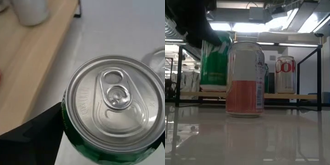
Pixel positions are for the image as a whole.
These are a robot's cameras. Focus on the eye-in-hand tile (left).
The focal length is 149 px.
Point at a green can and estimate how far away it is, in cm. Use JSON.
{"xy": [118, 110], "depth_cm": 7.6}
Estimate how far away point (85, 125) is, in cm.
7.3
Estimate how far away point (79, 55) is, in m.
0.302
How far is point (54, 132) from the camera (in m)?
0.084
